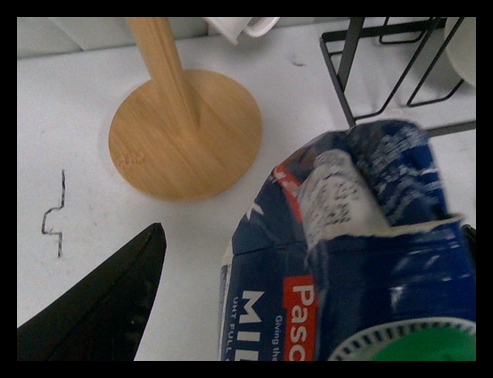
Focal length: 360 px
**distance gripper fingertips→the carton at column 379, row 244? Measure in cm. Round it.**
5 centimetres

